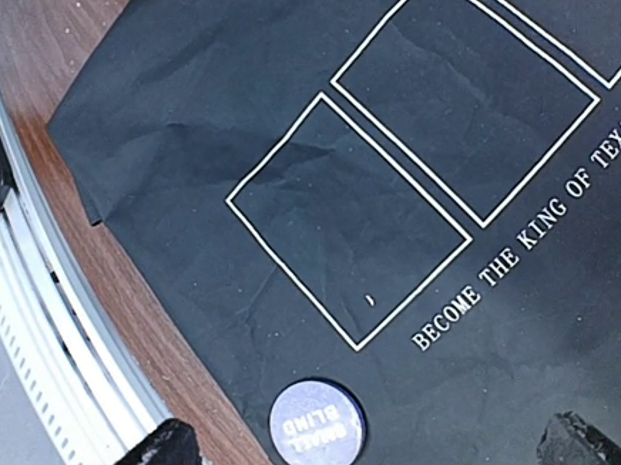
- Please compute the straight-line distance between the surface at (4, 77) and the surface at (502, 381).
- 466 mm
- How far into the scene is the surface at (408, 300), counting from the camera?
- 199 mm
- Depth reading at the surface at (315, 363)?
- 220 mm
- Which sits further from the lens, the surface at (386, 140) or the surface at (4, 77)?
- the surface at (4, 77)
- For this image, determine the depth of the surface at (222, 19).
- 242 mm
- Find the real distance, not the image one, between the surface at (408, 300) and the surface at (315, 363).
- 54 mm
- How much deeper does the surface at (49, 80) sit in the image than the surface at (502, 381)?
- 159 mm
